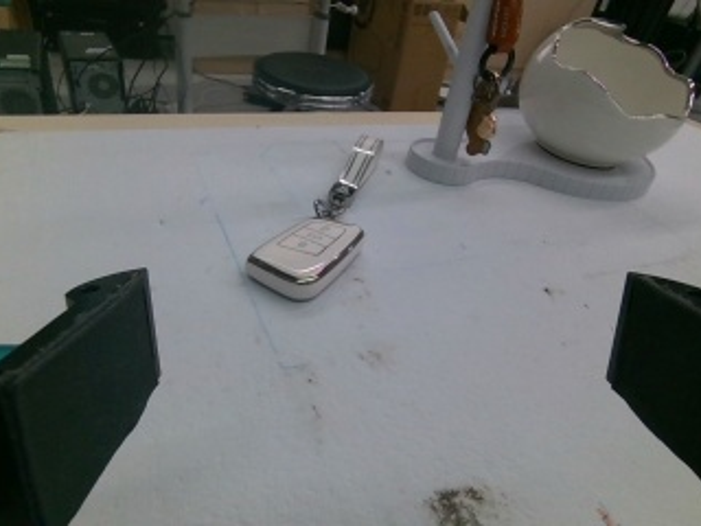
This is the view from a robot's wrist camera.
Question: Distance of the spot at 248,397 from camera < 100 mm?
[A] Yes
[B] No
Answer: B

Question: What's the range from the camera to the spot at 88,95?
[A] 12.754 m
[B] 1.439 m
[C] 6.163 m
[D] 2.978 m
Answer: B

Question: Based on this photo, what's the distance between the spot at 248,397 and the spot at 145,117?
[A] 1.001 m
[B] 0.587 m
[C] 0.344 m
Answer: C

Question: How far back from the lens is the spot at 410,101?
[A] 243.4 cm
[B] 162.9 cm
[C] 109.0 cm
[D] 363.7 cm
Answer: A

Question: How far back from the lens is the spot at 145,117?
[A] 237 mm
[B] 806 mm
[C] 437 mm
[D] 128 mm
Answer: C

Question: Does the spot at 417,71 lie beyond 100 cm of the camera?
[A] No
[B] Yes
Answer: B

